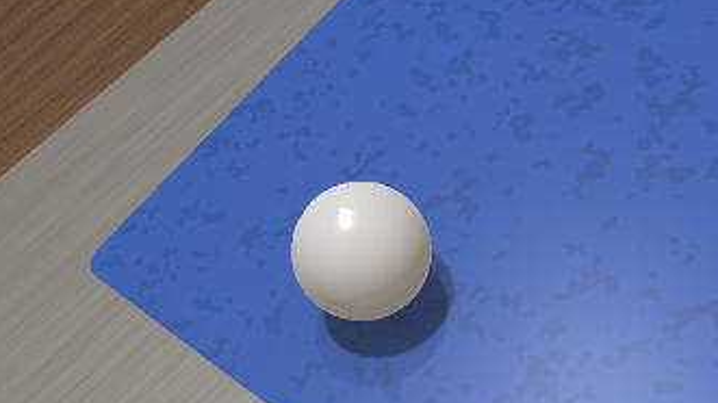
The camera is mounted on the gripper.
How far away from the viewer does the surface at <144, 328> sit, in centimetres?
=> 31.2 cm.
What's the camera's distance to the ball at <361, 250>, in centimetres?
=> 25.1 cm.
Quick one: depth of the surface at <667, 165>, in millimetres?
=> 283 mm.
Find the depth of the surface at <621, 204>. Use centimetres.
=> 27.9 cm.
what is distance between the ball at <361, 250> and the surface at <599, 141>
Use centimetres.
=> 9.6 cm.
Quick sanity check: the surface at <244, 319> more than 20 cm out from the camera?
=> Yes.
